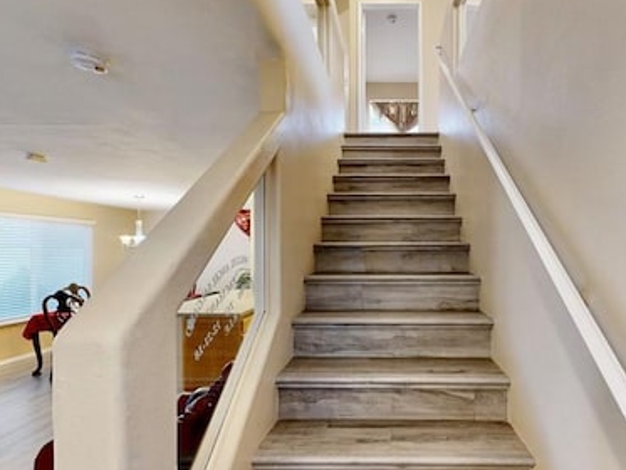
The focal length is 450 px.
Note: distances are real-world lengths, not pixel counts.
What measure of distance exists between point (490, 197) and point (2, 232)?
6235mm

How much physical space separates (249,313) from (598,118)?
56.7 inches

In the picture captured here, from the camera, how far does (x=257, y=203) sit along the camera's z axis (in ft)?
6.22

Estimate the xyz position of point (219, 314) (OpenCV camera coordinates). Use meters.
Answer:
(-0.32, 0.29, 1.67)

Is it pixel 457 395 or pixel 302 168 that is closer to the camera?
pixel 457 395

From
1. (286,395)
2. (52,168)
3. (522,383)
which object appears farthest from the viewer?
(52,168)

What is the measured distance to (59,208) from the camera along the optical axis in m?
7.04

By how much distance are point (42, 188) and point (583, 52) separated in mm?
6425

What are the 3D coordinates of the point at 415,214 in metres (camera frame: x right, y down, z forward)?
(0.74, -0.15, 3.10)

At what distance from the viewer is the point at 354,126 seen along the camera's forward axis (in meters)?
5.87

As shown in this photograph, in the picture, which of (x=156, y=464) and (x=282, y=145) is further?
(x=282, y=145)

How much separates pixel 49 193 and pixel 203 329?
5957mm

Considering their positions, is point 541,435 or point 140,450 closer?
point 140,450

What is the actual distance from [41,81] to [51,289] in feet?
17.9

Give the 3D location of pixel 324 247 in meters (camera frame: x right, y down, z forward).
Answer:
(0.09, 0.08, 2.69)

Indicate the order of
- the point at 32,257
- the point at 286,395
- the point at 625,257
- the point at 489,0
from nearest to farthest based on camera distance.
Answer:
the point at 625,257 < the point at 286,395 < the point at 489,0 < the point at 32,257

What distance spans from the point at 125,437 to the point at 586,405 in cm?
101

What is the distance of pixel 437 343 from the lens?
1.98m

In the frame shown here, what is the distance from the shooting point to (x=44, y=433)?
4.21 metres

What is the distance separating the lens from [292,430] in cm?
169

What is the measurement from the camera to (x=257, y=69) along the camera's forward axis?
1.97 meters

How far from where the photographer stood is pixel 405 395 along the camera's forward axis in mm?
1694

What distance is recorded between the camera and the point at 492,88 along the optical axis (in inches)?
81.6
